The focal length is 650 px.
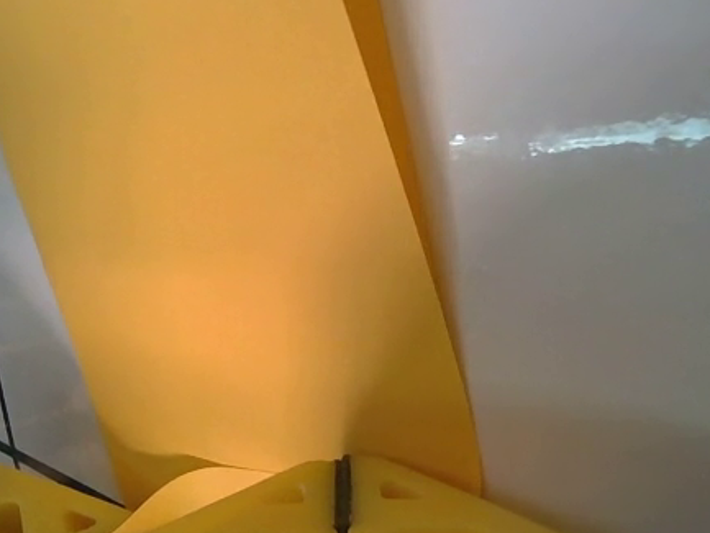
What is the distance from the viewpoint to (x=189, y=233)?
106 millimetres

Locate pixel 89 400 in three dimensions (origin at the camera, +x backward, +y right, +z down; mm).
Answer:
(-147, -61, 31)

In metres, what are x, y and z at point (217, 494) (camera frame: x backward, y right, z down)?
(-0.115, -0.025, 0.041)

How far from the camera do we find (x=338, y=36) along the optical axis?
0.08 metres

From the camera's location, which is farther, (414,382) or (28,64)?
(28,64)

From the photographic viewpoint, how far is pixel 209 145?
0.10 meters

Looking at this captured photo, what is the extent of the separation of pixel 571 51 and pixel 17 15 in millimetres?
108

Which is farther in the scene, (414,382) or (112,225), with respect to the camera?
(112,225)

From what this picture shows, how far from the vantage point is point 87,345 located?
140 millimetres

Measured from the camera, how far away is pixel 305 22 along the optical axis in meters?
0.08

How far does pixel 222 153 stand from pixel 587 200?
0.178 feet

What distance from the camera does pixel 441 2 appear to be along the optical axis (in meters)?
0.07

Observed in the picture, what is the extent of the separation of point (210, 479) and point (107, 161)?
0.06 metres

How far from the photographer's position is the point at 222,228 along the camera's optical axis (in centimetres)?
10.1

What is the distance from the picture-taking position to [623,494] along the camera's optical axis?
7.0 centimetres

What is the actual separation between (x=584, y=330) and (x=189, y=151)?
0.07m

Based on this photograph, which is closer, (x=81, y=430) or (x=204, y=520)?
(x=204, y=520)

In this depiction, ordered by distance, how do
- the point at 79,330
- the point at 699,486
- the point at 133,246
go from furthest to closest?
the point at 79,330 > the point at 133,246 > the point at 699,486

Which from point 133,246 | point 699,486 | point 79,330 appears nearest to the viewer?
point 699,486

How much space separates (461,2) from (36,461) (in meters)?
0.17

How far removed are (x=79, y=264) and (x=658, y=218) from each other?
0.368ft

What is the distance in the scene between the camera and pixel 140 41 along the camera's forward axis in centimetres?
10.2

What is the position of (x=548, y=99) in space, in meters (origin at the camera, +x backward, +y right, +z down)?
(-0.065, 0.019, -0.017)
